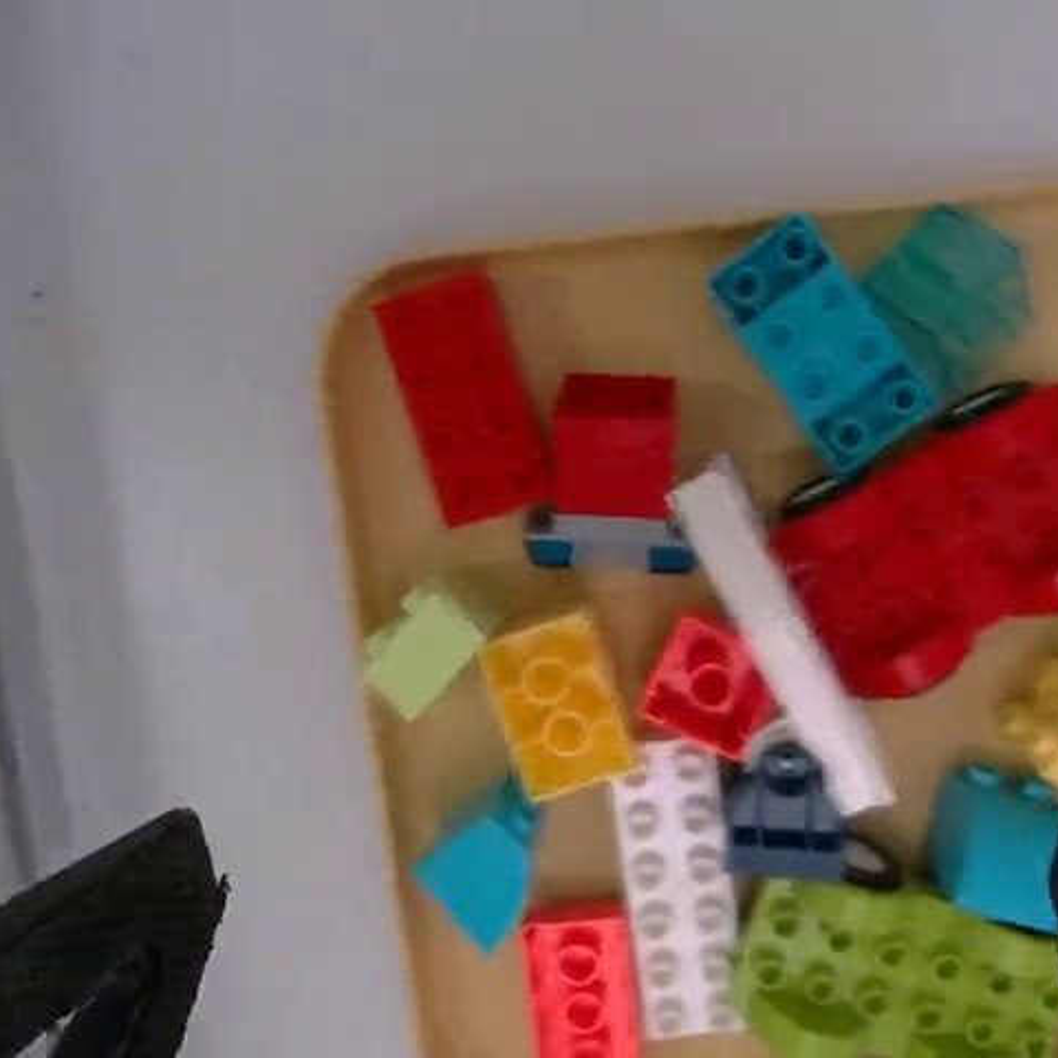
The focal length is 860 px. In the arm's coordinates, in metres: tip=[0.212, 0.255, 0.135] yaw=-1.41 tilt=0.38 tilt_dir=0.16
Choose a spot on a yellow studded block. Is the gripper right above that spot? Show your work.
Yellow studded block: pixel (560, 702)
Spot straight below the gripper: (632, 611)
Offset right in the image ≈ -0.020 m
Offset up in the image ≈ -0.022 m
Image right, in the arm's axes = (cos(yaw), sin(yaw)) = (cos(-1.41), sin(-1.41)) = (0.160, -0.987)
Image up, in the arm's axes = (-sin(yaw), cos(yaw)) = (0.987, 0.160)
Move = offset right × image right + offset up × image up = -0.020 × (0.160, -0.987) + (-0.022) × (0.987, 0.160) = (-0.025, 0.016) m
Goal = tip + move = (0.212, 0.255) + (-0.025, 0.016) = (0.187, 0.271) m
Distance to move = √((-0.025)² + 0.016²) = 0.030 m
Lined up (within 0.02 m)? 0.030 ≥ 0.02, so no
